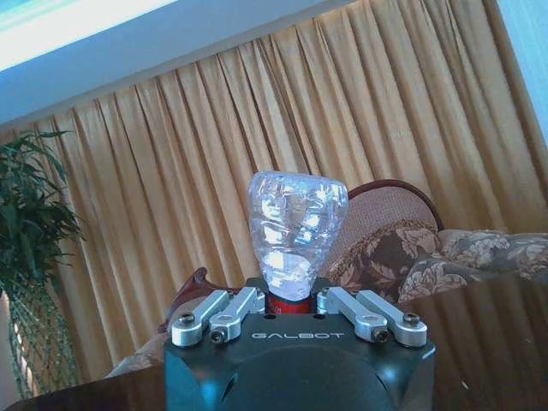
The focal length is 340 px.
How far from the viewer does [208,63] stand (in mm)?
2501

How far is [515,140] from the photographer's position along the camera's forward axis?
2250mm

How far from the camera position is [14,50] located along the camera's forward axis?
1.81 metres

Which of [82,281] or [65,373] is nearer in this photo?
[65,373]

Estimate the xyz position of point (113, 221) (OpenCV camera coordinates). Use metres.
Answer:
(-1.212, 0.101, 2.587)

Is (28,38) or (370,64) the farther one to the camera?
(370,64)

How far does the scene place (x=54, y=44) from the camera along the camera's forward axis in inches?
70.08

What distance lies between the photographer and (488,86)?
7.483ft

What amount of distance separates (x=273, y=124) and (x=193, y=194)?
784mm

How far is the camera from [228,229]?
2.49 metres

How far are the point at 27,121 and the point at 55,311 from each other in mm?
1538

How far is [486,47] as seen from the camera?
2.27 metres

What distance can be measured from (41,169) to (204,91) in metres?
1.35

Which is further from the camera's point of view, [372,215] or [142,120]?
[142,120]

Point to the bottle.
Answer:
(295, 224)

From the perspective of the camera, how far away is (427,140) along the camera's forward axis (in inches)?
91.40

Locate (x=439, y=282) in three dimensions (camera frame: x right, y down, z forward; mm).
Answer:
(570, 252, 1124)

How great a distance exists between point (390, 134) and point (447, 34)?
784 mm
